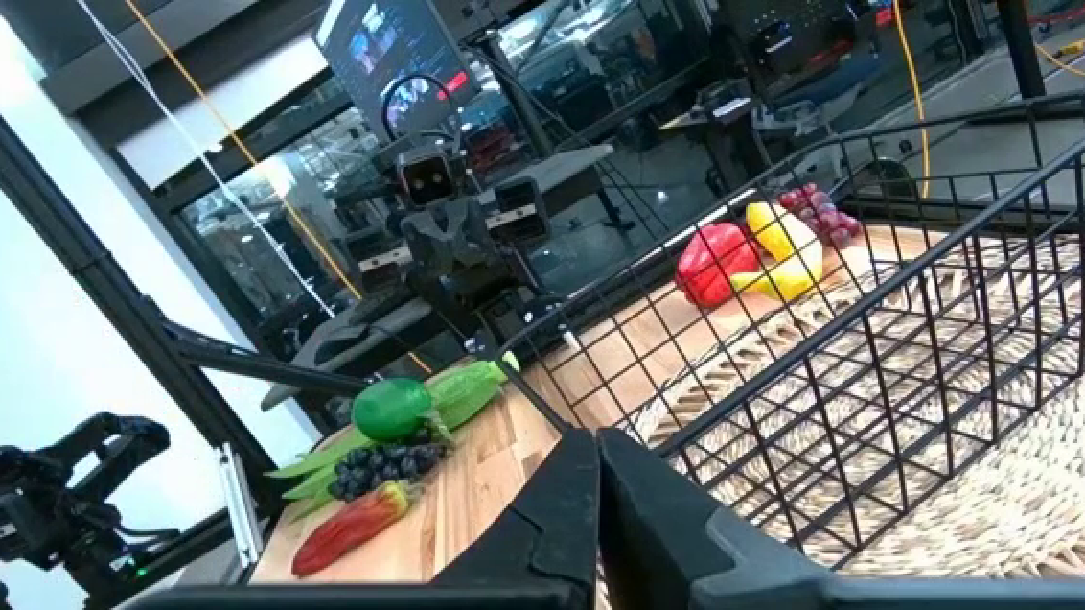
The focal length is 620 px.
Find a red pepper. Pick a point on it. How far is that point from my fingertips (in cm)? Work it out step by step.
Where the fingertips would meet: pixel (603, 451), depth ≈ 10.9 cm
Red pepper: pixel (374, 511), depth ≈ 56.7 cm
Ahead = object depth − fingertip depth = 56.7 − 10.9 = 45.8 cm
Right of the fingertips ≈ -16.4 cm
Down from the fingertips ≈ 13.3 cm
Distance = √(ahead² + right² + down²) = √(45.8² + (-16.4)² + 13.3²) = 50.4 cm
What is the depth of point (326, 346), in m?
1.127
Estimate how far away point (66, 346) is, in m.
2.446
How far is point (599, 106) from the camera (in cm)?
357.1
